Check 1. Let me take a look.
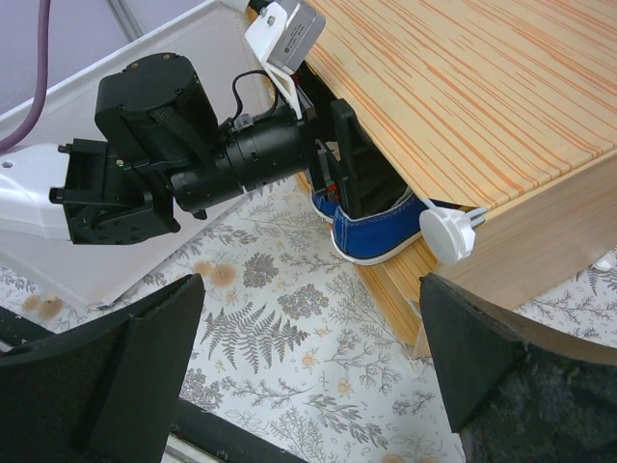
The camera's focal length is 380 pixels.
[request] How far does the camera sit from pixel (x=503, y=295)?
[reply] It's roughly 40.1 centimetres from the lens.
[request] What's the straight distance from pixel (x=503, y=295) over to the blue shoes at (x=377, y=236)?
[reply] Just about 17.5 centimetres.
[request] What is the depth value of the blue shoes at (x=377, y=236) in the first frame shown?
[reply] Roughly 33.0 centimetres.
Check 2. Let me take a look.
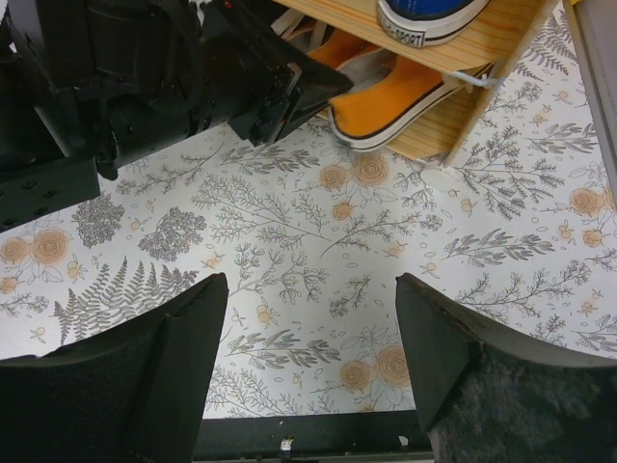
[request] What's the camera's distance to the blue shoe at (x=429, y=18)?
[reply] Close to 22.9 centimetres.
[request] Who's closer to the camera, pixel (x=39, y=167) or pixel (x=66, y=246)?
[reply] Going with pixel (x=39, y=167).
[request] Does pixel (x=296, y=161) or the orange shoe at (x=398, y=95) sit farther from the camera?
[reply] Pixel (x=296, y=161) sits farther back.
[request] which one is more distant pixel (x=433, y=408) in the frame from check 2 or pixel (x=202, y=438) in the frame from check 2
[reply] Probably pixel (x=202, y=438) in the frame from check 2.
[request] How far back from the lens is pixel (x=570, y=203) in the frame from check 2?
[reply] Approximately 38.4 centimetres.
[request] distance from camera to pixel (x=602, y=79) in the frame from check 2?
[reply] Its depth is about 41.4 centimetres.
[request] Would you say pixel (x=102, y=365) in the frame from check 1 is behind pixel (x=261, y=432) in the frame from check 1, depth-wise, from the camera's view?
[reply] no
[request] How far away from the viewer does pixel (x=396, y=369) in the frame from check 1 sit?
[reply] 48.7 centimetres, roughly.
